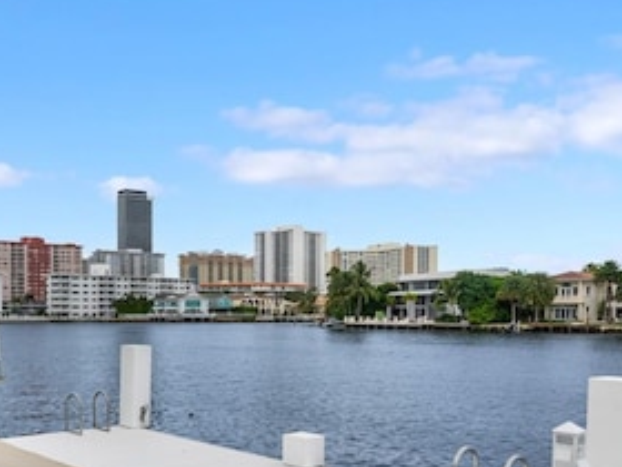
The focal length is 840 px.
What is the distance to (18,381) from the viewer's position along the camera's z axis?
143 feet

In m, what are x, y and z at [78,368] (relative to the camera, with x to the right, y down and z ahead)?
(-15.67, 9.09, 55.23)

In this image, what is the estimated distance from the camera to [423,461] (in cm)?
2239

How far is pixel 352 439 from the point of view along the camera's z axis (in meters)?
25.9

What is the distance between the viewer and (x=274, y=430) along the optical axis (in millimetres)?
27743

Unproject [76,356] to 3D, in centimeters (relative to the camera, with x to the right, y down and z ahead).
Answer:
(-1958, 1033, 6829)

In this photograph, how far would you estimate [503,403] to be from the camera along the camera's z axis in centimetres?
3654

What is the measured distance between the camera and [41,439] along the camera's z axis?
13.3 metres

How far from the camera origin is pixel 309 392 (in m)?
39.7

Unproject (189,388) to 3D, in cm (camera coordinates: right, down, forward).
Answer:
(-620, 777, 4226)

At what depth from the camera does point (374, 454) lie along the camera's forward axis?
23121mm

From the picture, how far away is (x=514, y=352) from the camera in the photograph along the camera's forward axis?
3035 inches
